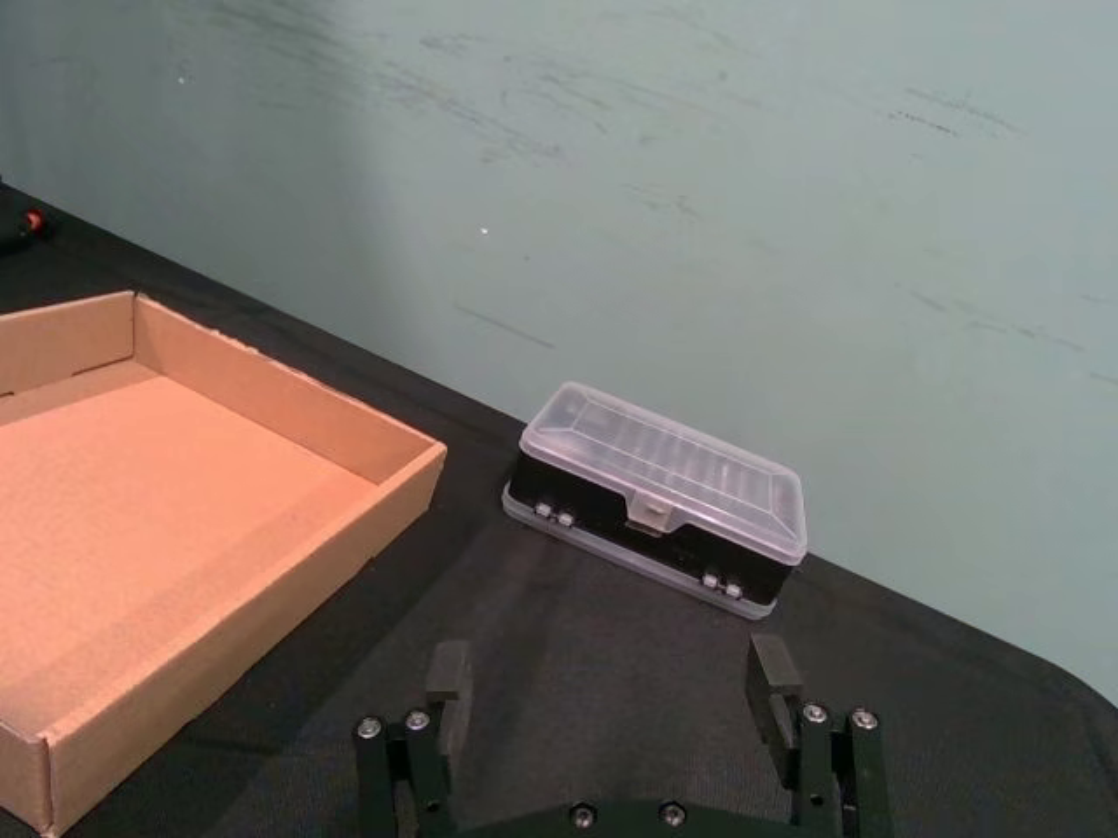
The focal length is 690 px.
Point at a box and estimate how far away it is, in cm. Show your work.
Location: (689, 510)
Edges: (521, 441), (802, 557)
Apparent size = √((802 − 521)² + (557 − 441)²) = 304 px
Real size ≈ 15.2 cm
Distance = focal length × real size / apparent size = 690 × 15.2 / 304 = 34.5 cm
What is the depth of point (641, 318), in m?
0.692
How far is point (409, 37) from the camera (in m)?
0.673
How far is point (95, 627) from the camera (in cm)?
23.7
